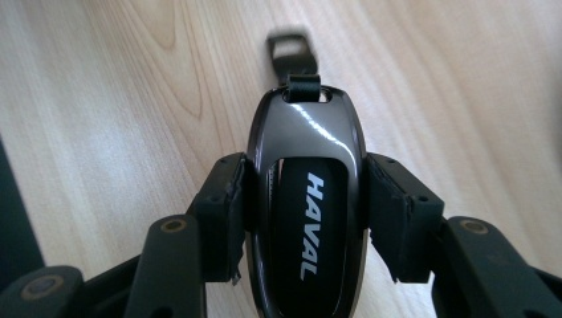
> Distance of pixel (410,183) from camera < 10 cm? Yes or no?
Yes
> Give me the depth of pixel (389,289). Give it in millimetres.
About 141 mm
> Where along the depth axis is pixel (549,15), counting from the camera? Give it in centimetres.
About 14.8 cm
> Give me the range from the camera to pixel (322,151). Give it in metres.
About 0.080 m
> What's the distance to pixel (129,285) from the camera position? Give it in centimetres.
About 6.2 cm
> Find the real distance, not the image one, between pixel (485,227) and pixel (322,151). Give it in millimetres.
About 41 mm
